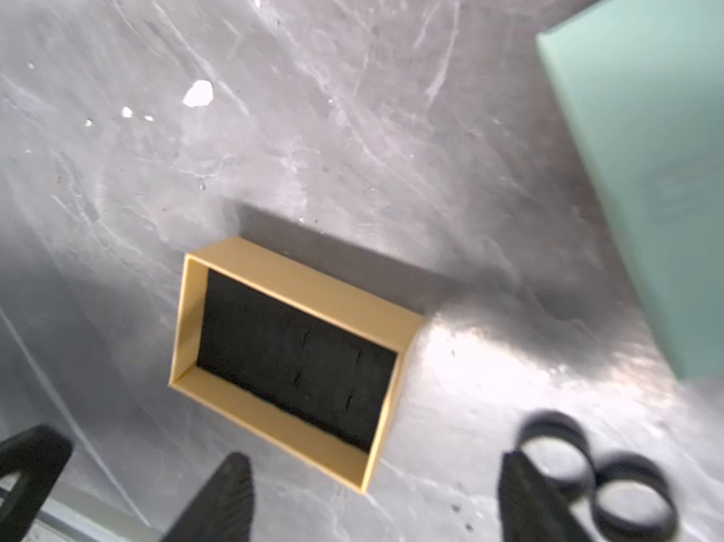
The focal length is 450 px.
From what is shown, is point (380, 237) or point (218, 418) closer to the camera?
point (380, 237)

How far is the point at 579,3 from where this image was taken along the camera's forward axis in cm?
11.3

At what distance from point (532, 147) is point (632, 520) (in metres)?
0.11

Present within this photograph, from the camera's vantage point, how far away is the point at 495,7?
12.0 centimetres

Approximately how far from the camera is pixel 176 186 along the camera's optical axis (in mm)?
174

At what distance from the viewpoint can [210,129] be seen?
6.40 inches

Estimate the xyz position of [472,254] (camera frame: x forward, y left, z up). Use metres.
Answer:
(0.141, -0.035, 0.005)

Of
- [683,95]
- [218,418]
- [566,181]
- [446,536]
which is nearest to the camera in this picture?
[683,95]

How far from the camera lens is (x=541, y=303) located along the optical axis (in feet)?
0.45

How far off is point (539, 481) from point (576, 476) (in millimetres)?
73

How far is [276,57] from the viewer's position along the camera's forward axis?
14.6 cm

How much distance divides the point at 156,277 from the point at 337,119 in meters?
0.10

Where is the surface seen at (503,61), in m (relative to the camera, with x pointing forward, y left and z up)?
(0.123, -0.040, 0.056)

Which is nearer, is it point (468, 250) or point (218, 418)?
point (468, 250)

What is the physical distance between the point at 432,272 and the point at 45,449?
0.465 ft

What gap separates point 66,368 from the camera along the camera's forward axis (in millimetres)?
225

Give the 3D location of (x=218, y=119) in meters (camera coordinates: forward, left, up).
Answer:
(0.160, 0.052, 0.052)

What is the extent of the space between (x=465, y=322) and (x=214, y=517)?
0.09 metres

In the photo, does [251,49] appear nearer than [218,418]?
Yes

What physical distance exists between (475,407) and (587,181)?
0.07 meters

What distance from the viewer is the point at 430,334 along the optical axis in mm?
153

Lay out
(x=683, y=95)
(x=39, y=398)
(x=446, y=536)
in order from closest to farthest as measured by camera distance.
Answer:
(x=683, y=95), (x=446, y=536), (x=39, y=398)

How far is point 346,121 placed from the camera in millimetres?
144
